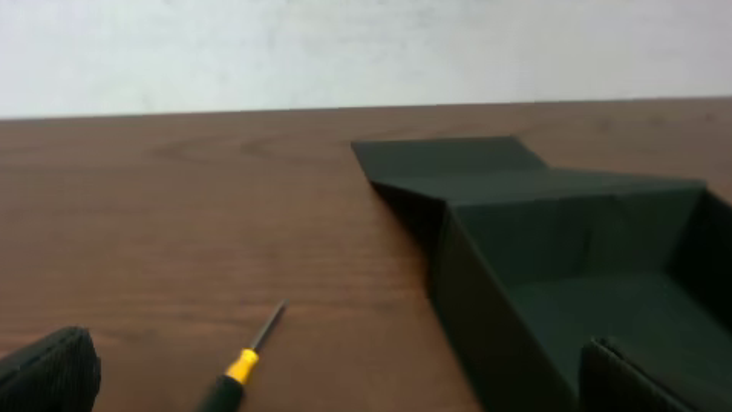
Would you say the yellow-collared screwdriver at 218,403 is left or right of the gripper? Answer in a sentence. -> Pretty sure it's left.
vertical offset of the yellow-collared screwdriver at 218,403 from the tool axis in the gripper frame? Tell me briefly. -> 5.6 inches down relative to the gripper axis.
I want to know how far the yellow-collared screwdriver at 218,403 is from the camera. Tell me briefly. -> Somewhere near 10.1 inches.
